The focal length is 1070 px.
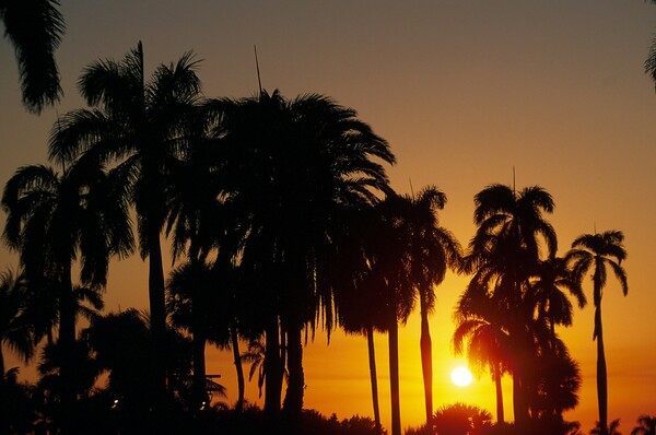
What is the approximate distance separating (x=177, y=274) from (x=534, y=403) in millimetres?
27572

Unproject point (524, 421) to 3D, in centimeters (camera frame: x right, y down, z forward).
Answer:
(1279, 1329, 6969)

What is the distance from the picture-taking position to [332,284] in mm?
40625

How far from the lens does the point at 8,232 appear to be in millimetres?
51312

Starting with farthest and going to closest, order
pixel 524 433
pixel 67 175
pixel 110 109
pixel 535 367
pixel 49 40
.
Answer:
1. pixel 535 367
2. pixel 524 433
3. pixel 67 175
4. pixel 110 109
5. pixel 49 40

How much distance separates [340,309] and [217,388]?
16174mm

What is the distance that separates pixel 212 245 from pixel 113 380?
6.70m

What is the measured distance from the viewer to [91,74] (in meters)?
38.0

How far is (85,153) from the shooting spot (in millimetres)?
38031

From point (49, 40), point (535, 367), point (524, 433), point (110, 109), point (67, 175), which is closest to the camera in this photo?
point (49, 40)

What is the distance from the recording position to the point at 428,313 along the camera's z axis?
2653 inches

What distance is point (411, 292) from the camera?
6494cm

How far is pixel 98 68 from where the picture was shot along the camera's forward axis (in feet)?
125

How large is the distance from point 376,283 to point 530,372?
38028 mm

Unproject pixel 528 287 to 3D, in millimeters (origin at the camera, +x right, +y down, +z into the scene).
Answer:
(14205, 4993, 75688)

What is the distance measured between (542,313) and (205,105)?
4532 centimetres

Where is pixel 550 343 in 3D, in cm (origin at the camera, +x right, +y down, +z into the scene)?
(1655, 939, 7950)

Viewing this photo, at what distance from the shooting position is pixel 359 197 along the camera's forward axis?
4125 centimetres

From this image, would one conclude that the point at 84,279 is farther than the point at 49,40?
Yes

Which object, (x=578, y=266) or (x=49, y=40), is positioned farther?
(x=578, y=266)

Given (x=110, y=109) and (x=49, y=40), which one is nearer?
(x=49, y=40)

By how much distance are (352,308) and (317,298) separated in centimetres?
141

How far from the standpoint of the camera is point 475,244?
2852 inches
